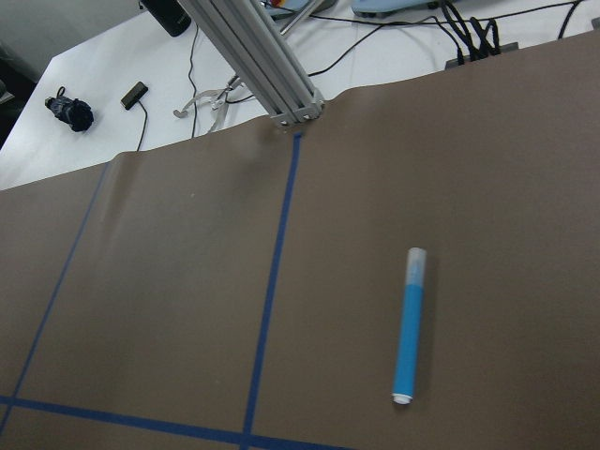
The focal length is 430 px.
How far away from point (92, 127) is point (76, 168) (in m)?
0.130

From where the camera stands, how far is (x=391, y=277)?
1.333ft

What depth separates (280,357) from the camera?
42.4 cm

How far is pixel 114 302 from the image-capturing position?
1.912ft

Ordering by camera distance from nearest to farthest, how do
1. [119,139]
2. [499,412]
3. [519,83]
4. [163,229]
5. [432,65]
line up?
[499,412]
[519,83]
[163,229]
[432,65]
[119,139]

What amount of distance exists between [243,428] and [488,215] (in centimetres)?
30.2

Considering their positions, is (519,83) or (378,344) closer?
(378,344)

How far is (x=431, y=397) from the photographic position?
0.343 m

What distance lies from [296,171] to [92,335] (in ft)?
1.142

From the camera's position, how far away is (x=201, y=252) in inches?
21.50

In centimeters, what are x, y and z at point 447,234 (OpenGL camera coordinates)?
(13.6, -1.1, -39.8)

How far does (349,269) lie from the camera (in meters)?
0.432

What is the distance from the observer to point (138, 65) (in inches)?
45.42

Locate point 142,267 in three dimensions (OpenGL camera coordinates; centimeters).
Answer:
(-21.5, -6.0, -58.9)

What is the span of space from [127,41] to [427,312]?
1.240 meters

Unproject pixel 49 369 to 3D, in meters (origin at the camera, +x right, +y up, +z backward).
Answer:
(-0.341, -0.199, -0.585)

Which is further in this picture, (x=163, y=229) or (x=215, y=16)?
(x=163, y=229)

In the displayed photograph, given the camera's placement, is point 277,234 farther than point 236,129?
No

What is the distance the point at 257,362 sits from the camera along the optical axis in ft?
1.422

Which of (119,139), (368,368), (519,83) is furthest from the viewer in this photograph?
(119,139)

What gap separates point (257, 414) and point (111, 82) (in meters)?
1.075

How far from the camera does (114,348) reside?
1.779ft

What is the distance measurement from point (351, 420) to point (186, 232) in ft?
1.077
